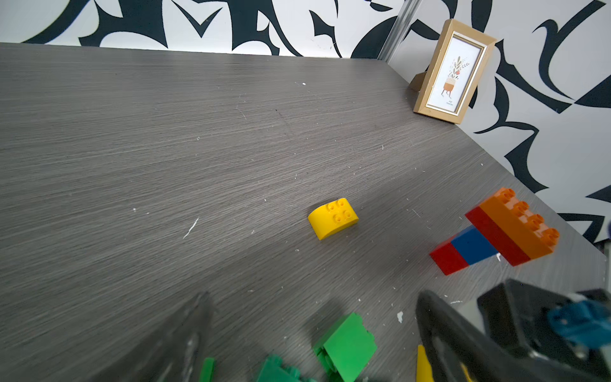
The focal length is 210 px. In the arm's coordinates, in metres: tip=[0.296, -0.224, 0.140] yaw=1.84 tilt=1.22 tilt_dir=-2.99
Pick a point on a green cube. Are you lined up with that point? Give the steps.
Green cube: pixel (344, 349)
Going straight down, the gripper lands at: (266, 345)
Gap right in the picture ≈ 0.059 m
Gap up in the picture ≈ -0.003 m
Picture right, in the arm's axes = (cos(yaw), sin(yaw)) = (cos(1.84), sin(1.84)) = (-0.266, 0.964)
Picture up, in the arm's axes = (-sin(yaw), cos(yaw)) = (-0.964, -0.266)
Move = gap right * picture right + gap up * picture up = 0.059 * (-0.266, 0.964) + (-0.003) * (-0.964, -0.266) = (-0.013, 0.058) m
Target = tip + move = (0.296, -0.224) + (-0.013, 0.058) = (0.283, -0.166) m
Distance to move = sqrt((-0.013)^2 + 0.058^2) = 0.059 m
Lined up (within 0.02 m)? 0.059 >= 0.02, so no
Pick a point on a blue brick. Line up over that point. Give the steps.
Blue brick: pixel (469, 242)
Going straight down, the gripper lands at: (266, 345)
Gap right in the picture ≈ 0.216 m
Gap up in the picture ≈ 0.095 m
Picture right, in the arm's axes = (cos(yaw), sin(yaw)) = (cos(1.84), sin(1.84)) = (-0.266, 0.964)
Picture up, in the arm's axes = (-sin(yaw), cos(yaw)) = (-0.964, -0.266)
Move = gap right * picture right + gap up * picture up = 0.216 * (-0.266, 0.964) + 0.095 * (-0.964, -0.266) = (-0.149, 0.183) m
Target = tip + move = (0.296, -0.224) + (-0.149, 0.183) = (0.147, -0.041) m
Distance to move = sqrt((-0.149)^2 + 0.183^2) = 0.236 m
Lined up before the move (within 0.02 m)? 0.236 >= 0.02, so no
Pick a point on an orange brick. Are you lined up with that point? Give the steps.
Orange brick: pixel (535, 237)
Going straight down, the gripper lands at: (266, 345)
Gap right in the picture ≈ 0.227 m
Gap up in the picture ≈ 0.074 m
Picture right, in the arm's axes = (cos(yaw), sin(yaw)) = (cos(1.84), sin(1.84)) = (-0.266, 0.964)
Picture up, in the arm's axes = (-sin(yaw), cos(yaw)) = (-0.964, -0.266)
Move = gap right * picture right + gap up * picture up = 0.227 * (-0.266, 0.964) + 0.074 * (-0.964, -0.266) = (-0.132, 0.199) m
Target = tip + move = (0.296, -0.224) + (-0.132, 0.199) = (0.164, -0.025) m
Distance to move = sqrt((-0.132)^2 + 0.199^2) = 0.239 m
Lined up (within 0.02 m)? 0.239 >= 0.02, so no
